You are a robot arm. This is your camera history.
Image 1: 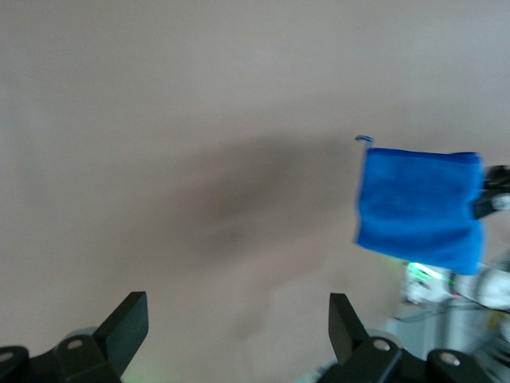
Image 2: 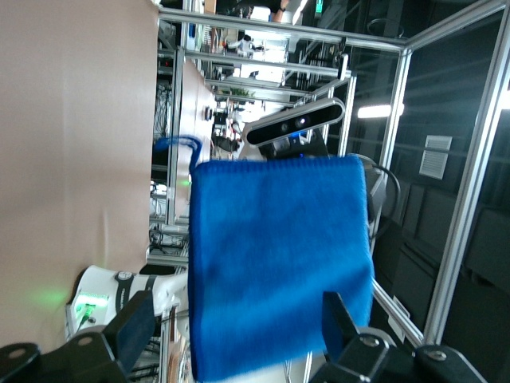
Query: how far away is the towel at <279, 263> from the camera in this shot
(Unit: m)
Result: 0.193 m
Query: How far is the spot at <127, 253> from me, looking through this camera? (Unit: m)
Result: 1.278 m
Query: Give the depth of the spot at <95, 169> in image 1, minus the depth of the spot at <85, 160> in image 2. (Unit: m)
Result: -0.320 m
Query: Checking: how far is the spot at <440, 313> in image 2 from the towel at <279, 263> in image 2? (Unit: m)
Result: 1.187 m
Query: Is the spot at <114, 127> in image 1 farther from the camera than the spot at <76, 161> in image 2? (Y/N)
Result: N
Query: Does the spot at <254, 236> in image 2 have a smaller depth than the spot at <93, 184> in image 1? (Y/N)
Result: Y
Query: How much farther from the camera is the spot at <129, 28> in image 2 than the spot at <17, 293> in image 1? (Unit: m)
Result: 0.552 m
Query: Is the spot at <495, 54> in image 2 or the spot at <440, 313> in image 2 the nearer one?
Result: The spot at <495, 54> in image 2
